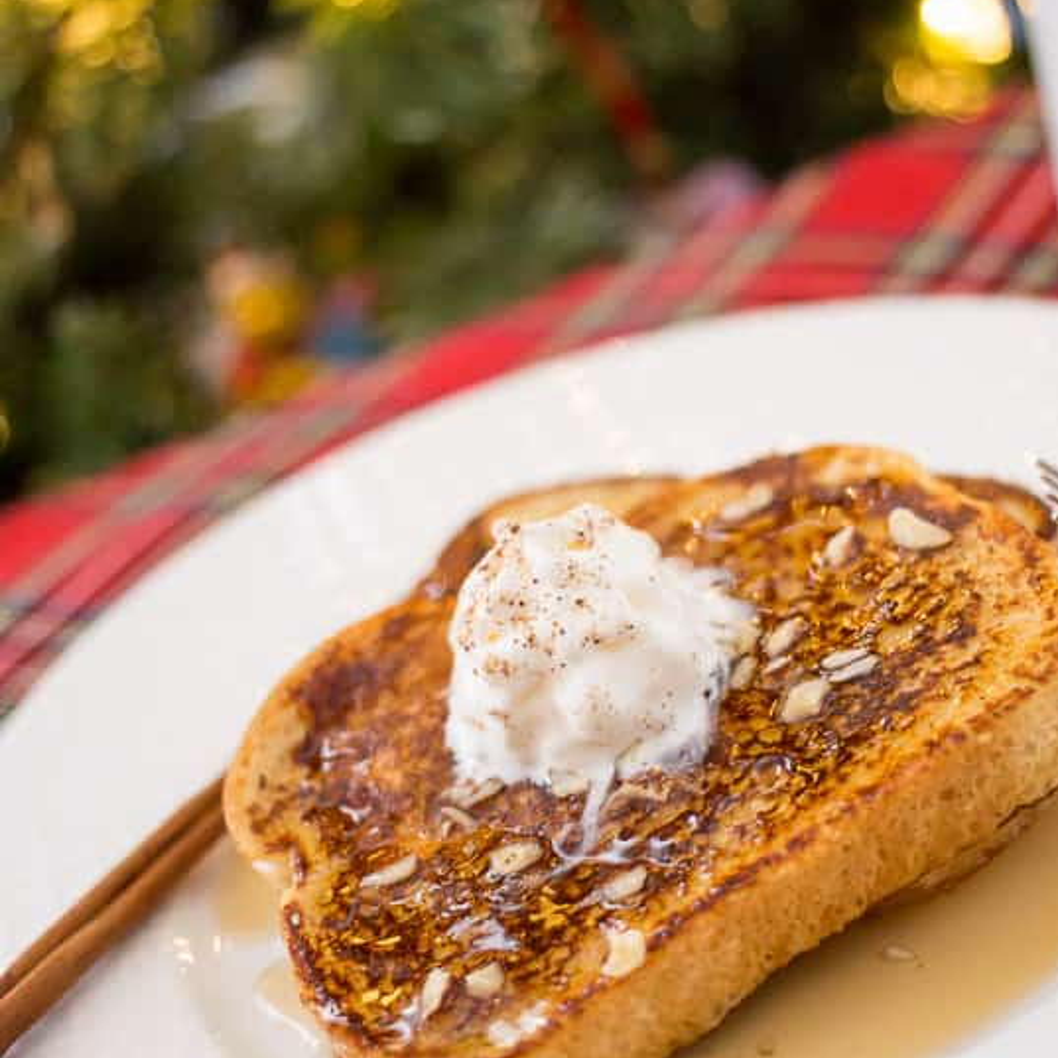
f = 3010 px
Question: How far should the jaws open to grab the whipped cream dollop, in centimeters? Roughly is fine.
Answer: 4 cm wide.

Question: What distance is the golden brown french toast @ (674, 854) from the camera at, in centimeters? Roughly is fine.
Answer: That's 39 cm.

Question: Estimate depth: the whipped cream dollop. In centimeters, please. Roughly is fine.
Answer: I'd say 40 cm.

